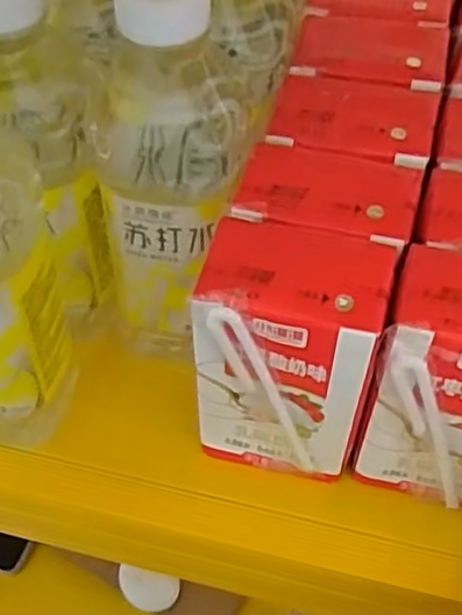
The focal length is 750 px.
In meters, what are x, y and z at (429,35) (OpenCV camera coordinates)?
(0.085, -0.113, 0.349)

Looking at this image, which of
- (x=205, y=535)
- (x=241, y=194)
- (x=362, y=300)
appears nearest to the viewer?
(x=362, y=300)

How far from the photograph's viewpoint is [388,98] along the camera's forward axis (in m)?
0.320

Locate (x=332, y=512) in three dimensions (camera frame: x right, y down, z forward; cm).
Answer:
(12.8, 25.9, 91.8)

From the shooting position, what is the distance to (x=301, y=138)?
307 millimetres

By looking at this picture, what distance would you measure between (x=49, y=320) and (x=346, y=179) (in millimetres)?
127

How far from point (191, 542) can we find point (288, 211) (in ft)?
2.438

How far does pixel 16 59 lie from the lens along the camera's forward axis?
285 mm

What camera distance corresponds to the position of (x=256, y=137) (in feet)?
0.997

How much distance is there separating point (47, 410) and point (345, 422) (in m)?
0.132

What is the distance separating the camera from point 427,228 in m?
0.275

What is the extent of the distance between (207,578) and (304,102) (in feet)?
2.487

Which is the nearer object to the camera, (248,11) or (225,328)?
(225,328)

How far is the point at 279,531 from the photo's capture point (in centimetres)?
92.6

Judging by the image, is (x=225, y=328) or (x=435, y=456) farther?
(x=435, y=456)

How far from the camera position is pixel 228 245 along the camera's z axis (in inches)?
10.60

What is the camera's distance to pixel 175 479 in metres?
0.949

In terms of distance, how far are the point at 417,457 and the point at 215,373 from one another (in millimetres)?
90

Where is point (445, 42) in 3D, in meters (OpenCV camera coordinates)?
(0.090, -0.109, 0.345)

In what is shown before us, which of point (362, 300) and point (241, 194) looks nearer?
point (362, 300)

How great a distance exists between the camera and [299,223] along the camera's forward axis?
274 mm

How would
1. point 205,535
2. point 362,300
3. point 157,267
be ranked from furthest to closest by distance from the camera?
point 205,535 → point 157,267 → point 362,300
